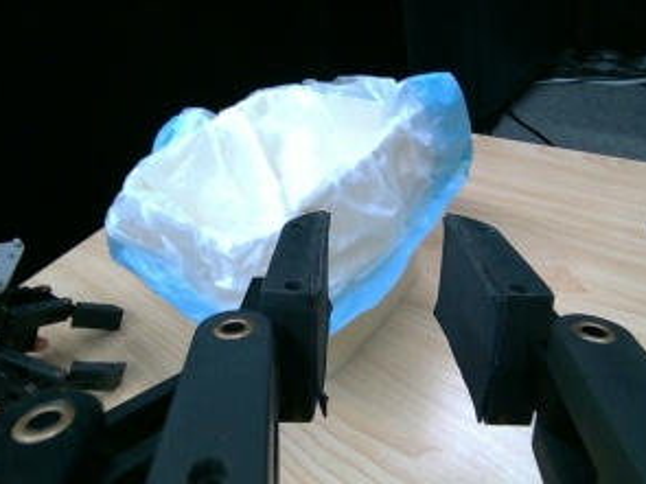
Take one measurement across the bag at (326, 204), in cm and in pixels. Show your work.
Actual size ≈ 23.1 cm
Edge pixels: (107, 215), (451, 199)
Size in pixels = √((451 - 107)² + (215 - 199)²) = 344 px
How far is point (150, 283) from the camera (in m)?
0.318
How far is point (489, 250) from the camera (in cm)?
8.6
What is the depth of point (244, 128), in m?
0.392
